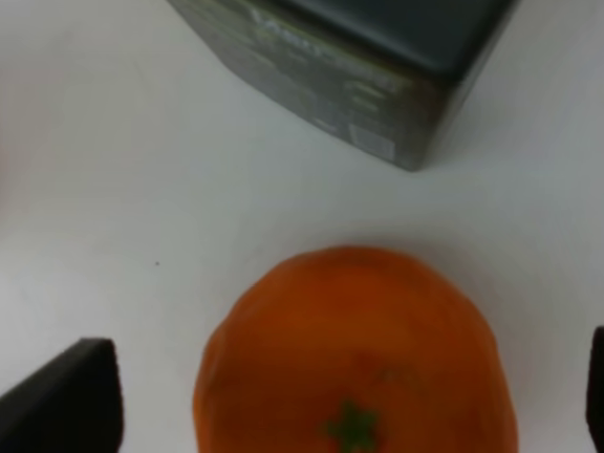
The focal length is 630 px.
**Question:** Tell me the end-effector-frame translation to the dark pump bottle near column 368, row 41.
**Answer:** 0.0 centimetres to the right, 6.2 centimetres up, 1.2 centimetres back

